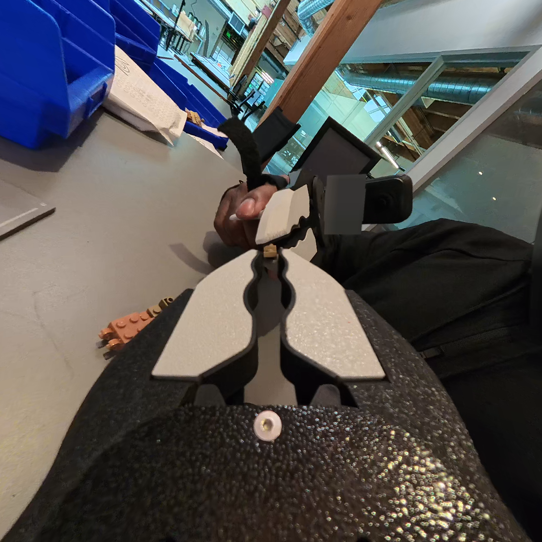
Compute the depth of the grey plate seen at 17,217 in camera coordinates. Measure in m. Roughly 0.149m from the viewpoint.
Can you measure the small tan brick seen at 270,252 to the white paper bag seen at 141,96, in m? The distance is about 0.396m.
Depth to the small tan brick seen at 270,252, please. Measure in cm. Roughly 13.9cm.
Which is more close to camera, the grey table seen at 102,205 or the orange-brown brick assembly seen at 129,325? The orange-brown brick assembly is closer.
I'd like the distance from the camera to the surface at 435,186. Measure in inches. Maybe 79.7in.
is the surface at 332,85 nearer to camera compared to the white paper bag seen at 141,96 no
